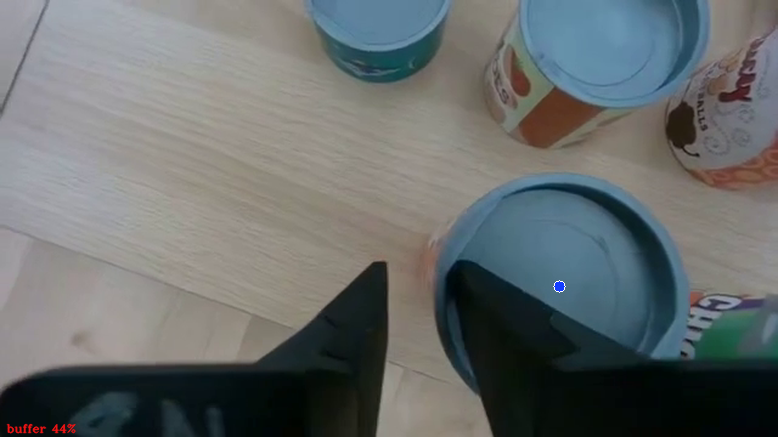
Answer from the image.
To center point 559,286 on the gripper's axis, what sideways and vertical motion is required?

Move the gripper 33 millimetres right and 4 millimetres up.

